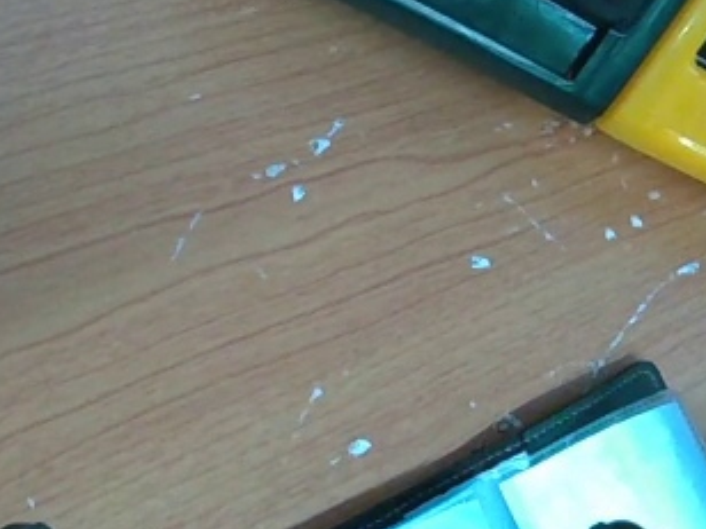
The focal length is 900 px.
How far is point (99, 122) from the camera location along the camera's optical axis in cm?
23.1

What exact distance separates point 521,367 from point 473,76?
92mm

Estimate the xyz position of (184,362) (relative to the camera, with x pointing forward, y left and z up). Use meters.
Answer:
(0.225, 0.043, -0.025)

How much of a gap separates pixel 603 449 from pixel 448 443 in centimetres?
4.3

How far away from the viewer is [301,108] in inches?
10.12

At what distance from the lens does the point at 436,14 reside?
24.7 centimetres

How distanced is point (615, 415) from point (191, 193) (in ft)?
0.442

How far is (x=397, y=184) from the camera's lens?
264 millimetres

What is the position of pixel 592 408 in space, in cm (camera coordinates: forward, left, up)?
(26.8, -7.0, -4.2)

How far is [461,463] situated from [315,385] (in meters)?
0.047

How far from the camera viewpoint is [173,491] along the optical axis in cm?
21.6

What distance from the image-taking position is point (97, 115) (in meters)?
0.231

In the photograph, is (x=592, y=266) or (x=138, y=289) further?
(x=592, y=266)

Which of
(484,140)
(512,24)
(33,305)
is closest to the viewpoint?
(33,305)

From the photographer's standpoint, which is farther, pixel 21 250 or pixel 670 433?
pixel 670 433

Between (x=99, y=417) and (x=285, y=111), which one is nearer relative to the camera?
(x=99, y=417)

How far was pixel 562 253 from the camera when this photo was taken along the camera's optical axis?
283 mm

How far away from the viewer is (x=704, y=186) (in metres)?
0.310

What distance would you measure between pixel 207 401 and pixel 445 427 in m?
0.068

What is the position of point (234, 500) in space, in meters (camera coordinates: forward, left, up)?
(0.222, 0.029, -0.059)

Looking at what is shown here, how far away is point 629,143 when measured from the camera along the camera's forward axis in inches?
11.20

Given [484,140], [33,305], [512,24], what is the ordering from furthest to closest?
[484,140]
[512,24]
[33,305]

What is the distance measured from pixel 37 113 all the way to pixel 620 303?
184 mm
